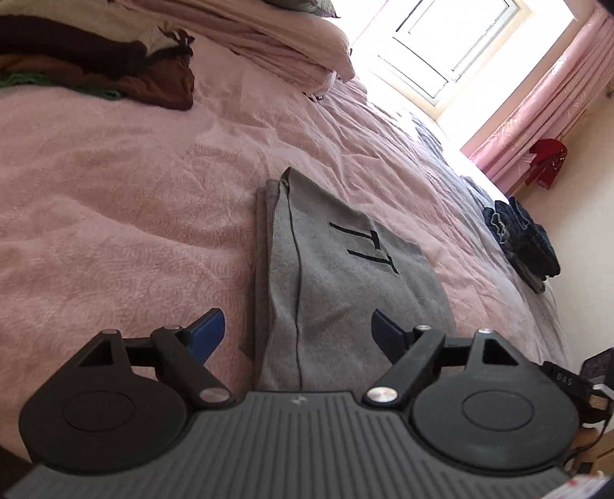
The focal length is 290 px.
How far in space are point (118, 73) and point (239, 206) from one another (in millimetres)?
257

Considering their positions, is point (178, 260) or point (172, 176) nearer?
point (178, 260)

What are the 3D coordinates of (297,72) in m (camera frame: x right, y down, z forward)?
(-0.002, -0.402, 0.589)

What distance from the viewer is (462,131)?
1.983m

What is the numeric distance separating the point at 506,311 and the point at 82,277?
0.638m

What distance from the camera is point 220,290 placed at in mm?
185

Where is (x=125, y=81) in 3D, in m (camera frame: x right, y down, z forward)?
(-0.225, -0.211, 0.276)

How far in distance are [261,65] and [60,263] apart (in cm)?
62.8

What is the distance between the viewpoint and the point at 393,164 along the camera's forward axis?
0.575m

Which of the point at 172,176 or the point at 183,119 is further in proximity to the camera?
the point at 183,119

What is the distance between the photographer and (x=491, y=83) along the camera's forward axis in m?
1.789

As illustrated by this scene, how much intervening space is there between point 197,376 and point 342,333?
0.139 meters

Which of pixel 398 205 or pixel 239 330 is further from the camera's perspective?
pixel 398 205

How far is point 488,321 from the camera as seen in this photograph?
0.405 m

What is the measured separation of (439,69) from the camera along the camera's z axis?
7.047 ft

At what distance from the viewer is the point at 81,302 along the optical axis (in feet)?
0.415

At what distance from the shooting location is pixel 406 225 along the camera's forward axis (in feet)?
1.476

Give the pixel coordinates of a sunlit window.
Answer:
(441, 50)
